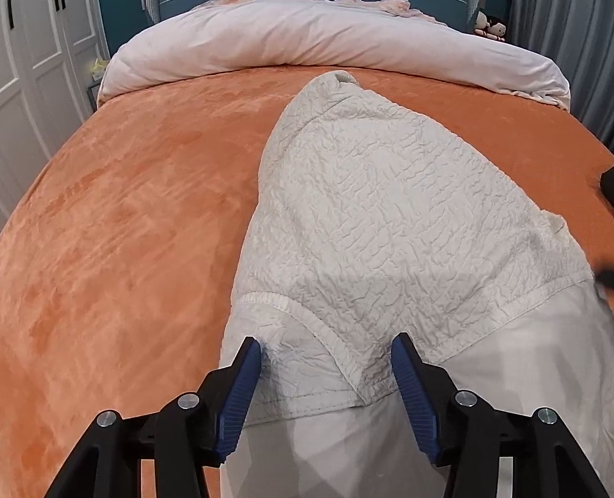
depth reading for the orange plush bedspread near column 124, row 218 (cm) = 33.3
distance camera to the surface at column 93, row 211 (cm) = 34.7
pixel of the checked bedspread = No checked bedspread in view.
